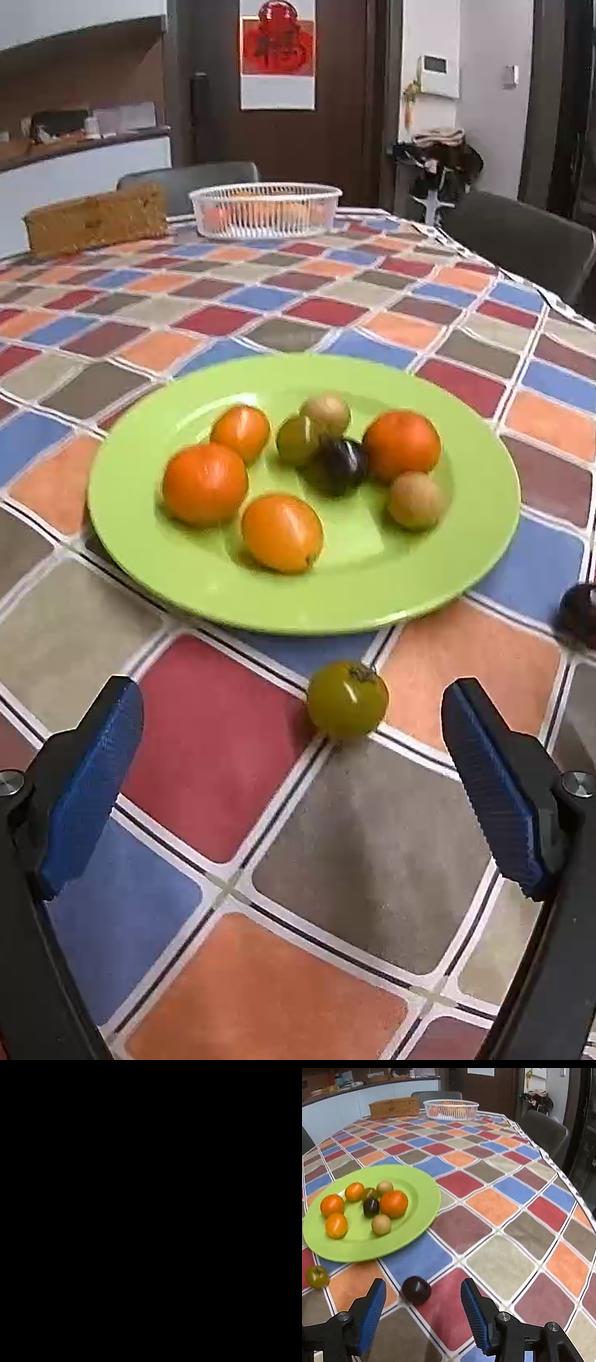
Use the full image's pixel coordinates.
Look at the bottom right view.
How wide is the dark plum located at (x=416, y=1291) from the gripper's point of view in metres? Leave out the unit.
0.029
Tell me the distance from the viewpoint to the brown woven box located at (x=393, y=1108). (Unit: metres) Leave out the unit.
0.728
